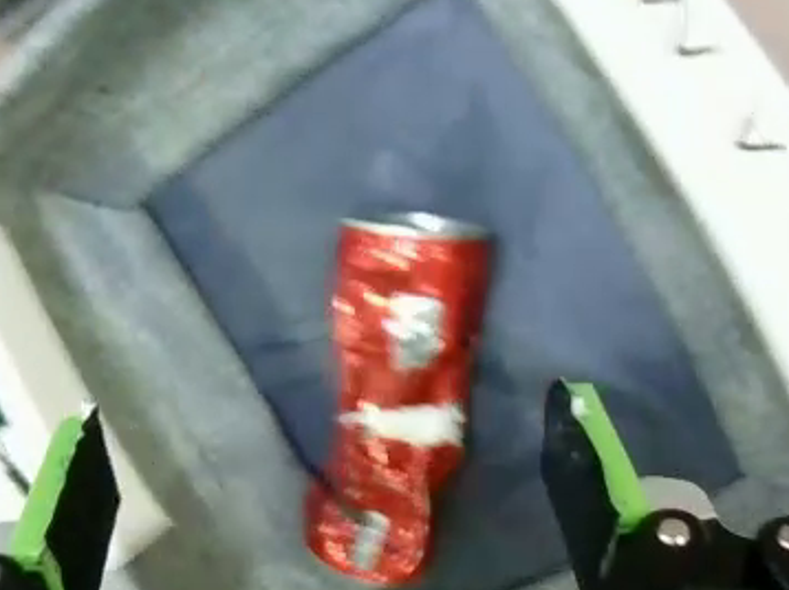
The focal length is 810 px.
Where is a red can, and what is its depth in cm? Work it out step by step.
Pixel: (406, 373)
Opposite edges: (337, 391), (466, 409)
Size in pixels = √((466 - 337)² + (409 - 391)²) = 130 px
True size ≈ 4.6 cm
Distance = focal length · true size / size in pixels = 810 · 4.6 / 130 = 28.7 cm
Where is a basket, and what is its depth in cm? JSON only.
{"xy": [230, 23], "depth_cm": 28.8}
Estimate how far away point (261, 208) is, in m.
0.320
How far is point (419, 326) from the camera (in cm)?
25.5
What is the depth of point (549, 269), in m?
0.280
